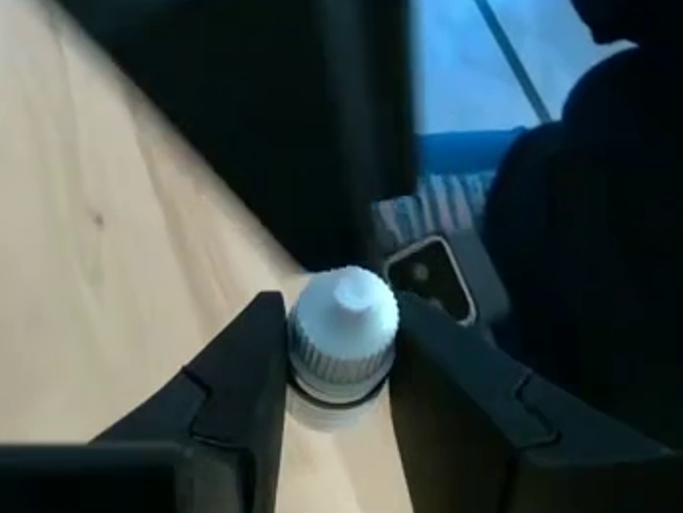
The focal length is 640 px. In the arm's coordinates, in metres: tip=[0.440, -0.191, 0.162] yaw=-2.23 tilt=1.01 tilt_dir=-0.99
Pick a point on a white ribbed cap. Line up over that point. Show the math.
White ribbed cap: at (341, 327)
Going straight down, the gripper lands at: (101, 480)
Error right in the picture ≈ -0.010 m (measured parallel to the ground, though from here the point appears right of the landing spot)
Error up in the picture ≈ -0.010 m (measured parallel to the ground, though from here the point appears above the landing spot)
Picture right, in the arm's axes = (cos(yaw), sin(yaw)) = (cos(-2.23), sin(-2.23)) = (-0.612, -0.790)
Picture up, in the arm's axes = (-sin(yaw), cos(yaw)) = (0.790, -0.612)
Move = error right × picture right + error up × picture up = -0.010 × (-0.612, -0.790) + (-0.010) × (0.790, -0.612) = (-0.002, 0.014) m
Target = tip + move = (0.440, -0.191) + (-0.002, 0.014) = (0.438, -0.177) m
Distance to move = √((-0.002)² + 0.014²) = 0.014 m
Already lined up (within 0.02 m)? 0.014 < 0.02, so yes
